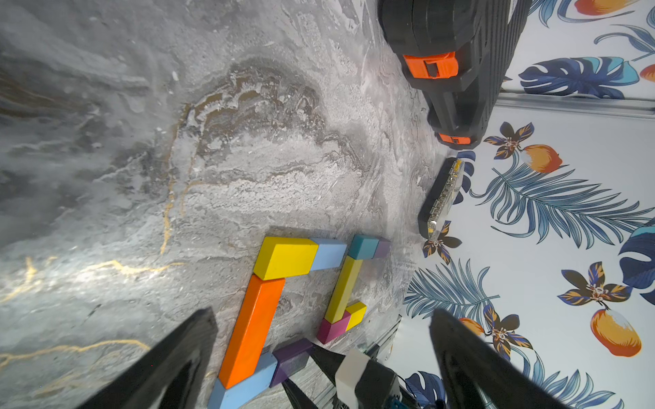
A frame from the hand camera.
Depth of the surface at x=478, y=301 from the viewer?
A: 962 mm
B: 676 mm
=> B
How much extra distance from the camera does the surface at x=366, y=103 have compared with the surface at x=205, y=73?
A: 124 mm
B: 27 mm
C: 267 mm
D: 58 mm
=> A
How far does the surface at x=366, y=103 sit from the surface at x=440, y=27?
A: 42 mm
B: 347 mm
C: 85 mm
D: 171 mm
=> C
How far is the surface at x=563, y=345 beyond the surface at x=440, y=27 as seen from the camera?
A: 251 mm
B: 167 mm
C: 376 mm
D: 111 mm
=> C
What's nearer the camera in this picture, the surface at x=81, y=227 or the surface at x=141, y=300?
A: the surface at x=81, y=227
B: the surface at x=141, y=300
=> A
